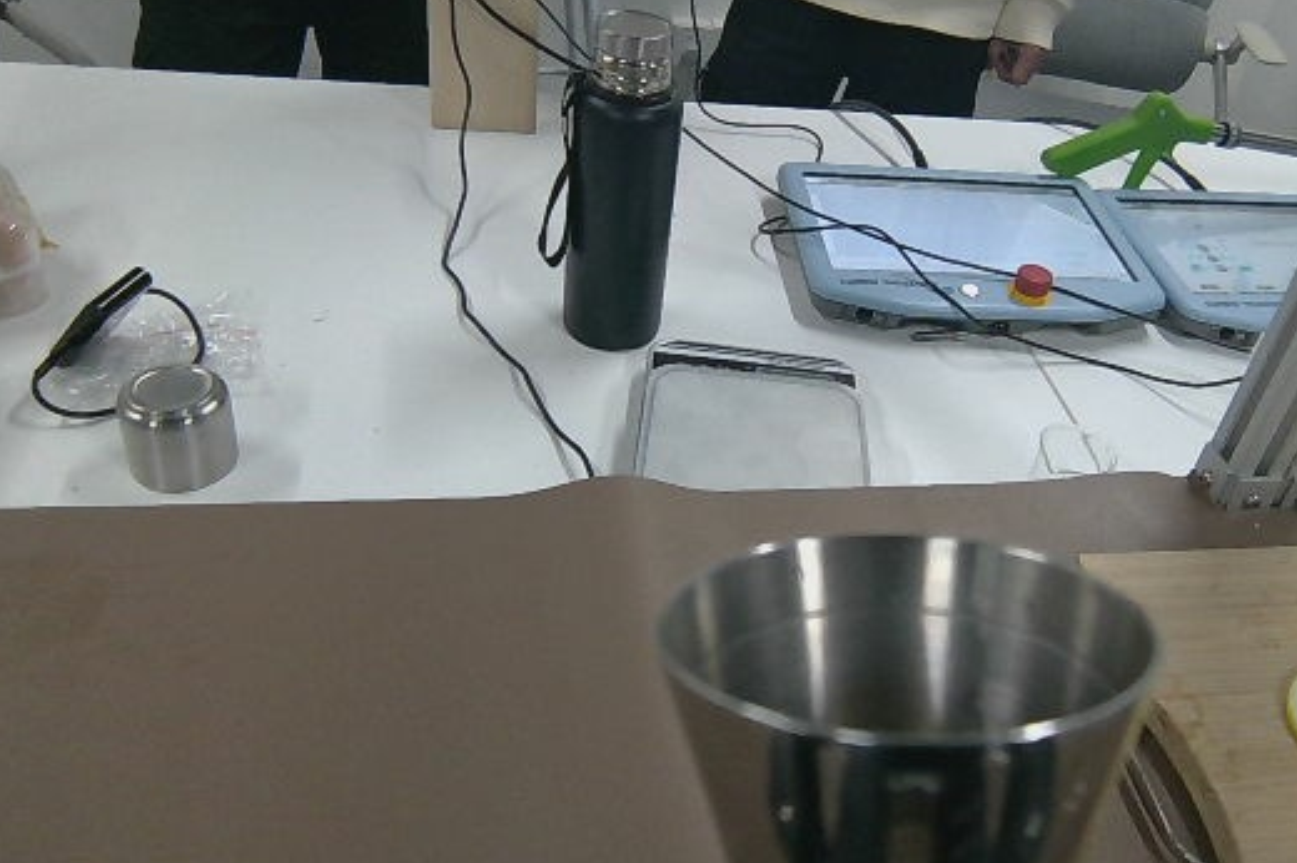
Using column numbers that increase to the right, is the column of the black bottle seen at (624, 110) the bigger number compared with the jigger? no
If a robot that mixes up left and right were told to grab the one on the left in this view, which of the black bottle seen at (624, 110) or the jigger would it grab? the jigger
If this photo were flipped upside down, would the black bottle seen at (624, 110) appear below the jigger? yes
